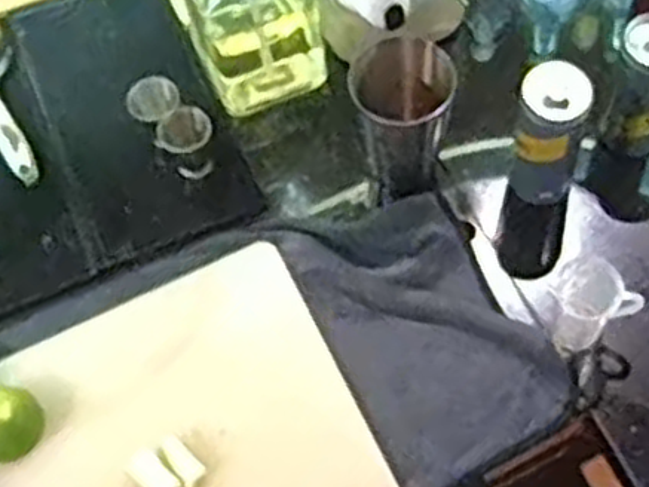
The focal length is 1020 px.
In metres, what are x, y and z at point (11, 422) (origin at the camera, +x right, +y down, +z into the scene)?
(-0.220, 0.126, 0.788)

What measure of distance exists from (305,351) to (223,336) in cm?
6.7

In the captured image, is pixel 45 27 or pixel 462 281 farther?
pixel 45 27

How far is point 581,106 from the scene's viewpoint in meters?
0.741

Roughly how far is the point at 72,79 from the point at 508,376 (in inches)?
18.38

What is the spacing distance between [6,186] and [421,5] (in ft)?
1.245

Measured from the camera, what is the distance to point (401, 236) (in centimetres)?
85.1

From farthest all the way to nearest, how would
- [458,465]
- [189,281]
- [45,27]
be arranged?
1. [45,27]
2. [189,281]
3. [458,465]

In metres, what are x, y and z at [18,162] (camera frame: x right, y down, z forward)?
(-0.248, -0.069, 0.884)

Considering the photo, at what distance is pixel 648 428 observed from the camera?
774 millimetres

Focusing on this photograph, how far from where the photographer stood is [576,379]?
2.593ft

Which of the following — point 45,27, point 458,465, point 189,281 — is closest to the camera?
point 458,465

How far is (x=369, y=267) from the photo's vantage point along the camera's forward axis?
84.7 centimetres

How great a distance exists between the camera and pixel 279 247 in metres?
0.855

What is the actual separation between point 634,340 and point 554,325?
6.6 centimetres

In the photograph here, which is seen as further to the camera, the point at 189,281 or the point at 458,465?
the point at 189,281

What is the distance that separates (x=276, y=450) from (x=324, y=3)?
0.360 metres

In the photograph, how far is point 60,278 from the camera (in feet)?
2.850

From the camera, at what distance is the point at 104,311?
857 millimetres

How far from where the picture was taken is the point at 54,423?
81.2 centimetres

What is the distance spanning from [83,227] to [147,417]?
0.176 metres

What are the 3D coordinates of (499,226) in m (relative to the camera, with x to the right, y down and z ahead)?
(0.149, -0.014, 0.850)
